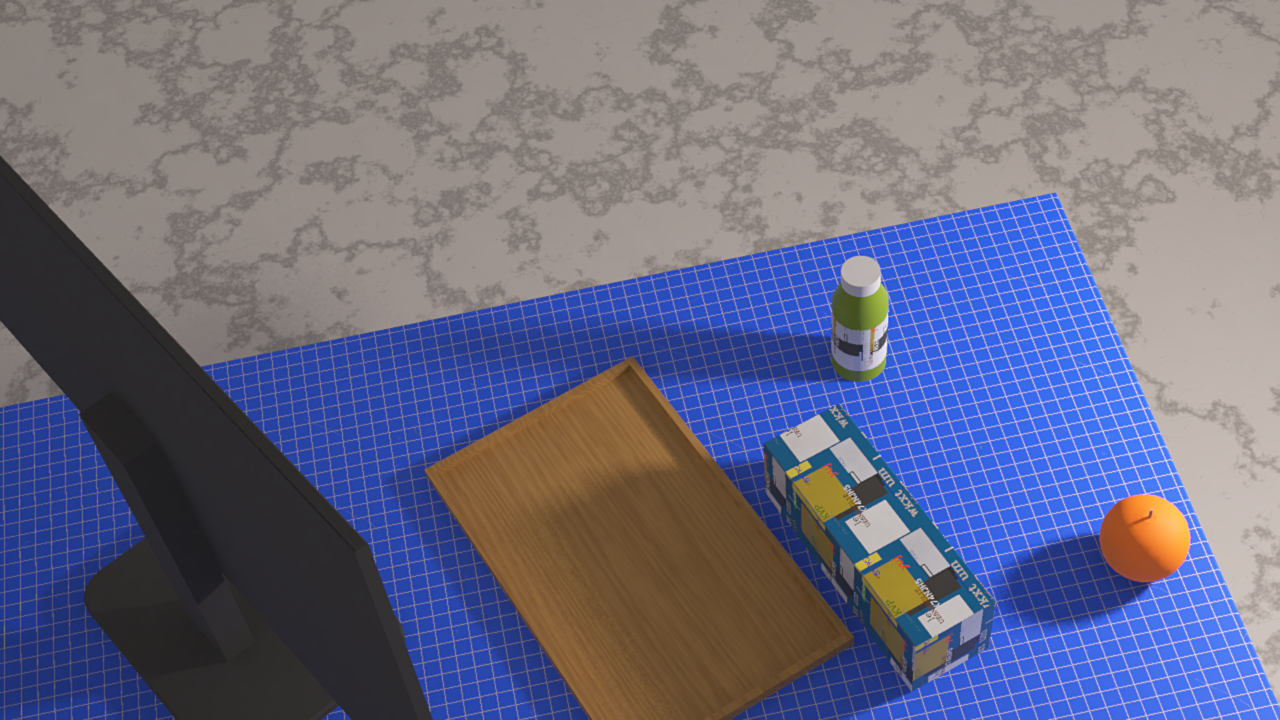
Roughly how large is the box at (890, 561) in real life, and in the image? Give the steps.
Real size ≈ 21.2 cm
Edges: (793, 428), (964, 661)
Apparent size = sqrt((964 - 793)^2 + (661 - 428)^2) = 289 px
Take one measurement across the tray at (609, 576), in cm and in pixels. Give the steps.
Real size ≈ 19.5 cm
Edges: (530, 630), (738, 490)
Apparent size = sqrt((738 - 530)^2 + (630 - 490)^2) = 251 px
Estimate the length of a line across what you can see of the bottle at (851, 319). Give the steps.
Real size ≈ 4.2 cm
Edges: (832, 319), (887, 319)
Apparent size = 887 - 832 = 55 px
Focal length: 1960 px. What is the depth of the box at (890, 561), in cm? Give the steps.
Depth = focal length * real size / apparent size = 1960 * 21.2 / 289 = 143.8 cm
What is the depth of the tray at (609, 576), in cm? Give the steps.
Depth = focal length * real size / apparent size = 1960 * 19.5 / 251 = 152.3 cm
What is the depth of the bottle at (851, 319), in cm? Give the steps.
Depth = focal length * real size / apparent size = 1960 * 4.2 / 55 = 149.7 cm
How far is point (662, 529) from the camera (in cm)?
150.7
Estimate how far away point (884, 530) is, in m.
1.414
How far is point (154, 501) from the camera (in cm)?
128.6
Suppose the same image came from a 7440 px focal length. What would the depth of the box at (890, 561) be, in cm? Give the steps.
Depth = focal length * real size / apparent size = 7440 * 21.2 / 289 = 545.8 cm
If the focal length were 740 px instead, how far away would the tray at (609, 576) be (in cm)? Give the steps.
Depth = focal length * real size / apparent size = 740 * 19.5 / 251 = 57.5 cm
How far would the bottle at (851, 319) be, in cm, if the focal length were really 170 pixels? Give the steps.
Depth = focal length * real size / apparent size = 170 * 4.2 / 55 = 13.0 cm
